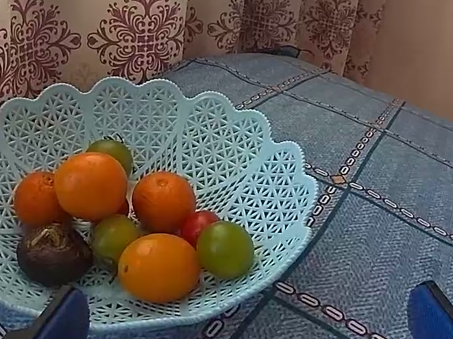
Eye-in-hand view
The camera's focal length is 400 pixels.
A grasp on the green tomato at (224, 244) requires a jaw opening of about 2.9 cm.
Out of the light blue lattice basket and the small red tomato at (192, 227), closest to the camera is the small red tomato.
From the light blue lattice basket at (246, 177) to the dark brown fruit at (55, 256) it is 13.6 cm.
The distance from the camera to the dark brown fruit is 18.3 cm.
